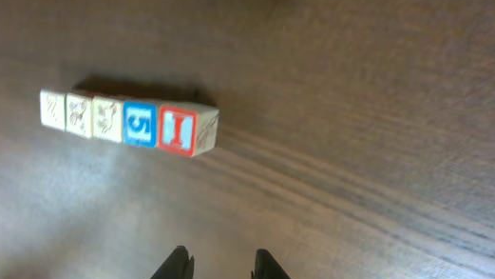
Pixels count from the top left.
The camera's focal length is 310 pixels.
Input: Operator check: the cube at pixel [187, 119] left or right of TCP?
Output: Left, judging by the image.
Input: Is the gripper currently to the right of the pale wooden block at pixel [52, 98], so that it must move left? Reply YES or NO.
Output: YES.
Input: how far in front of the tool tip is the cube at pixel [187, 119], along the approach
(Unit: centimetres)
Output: 11.6 cm.
